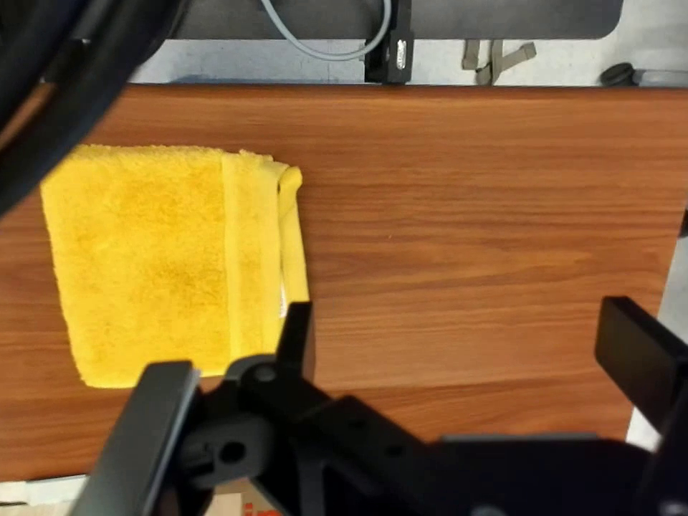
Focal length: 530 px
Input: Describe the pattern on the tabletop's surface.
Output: Streaky brown wood grain
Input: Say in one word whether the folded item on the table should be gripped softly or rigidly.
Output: Softly
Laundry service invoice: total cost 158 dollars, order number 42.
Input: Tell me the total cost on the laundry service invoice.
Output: The total cost is 158 dollars.
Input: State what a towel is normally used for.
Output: A towel is normally used for drying or wiping things.
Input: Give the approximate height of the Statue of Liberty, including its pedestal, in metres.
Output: About 93 metres
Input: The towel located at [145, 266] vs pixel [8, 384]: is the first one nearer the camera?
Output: yes
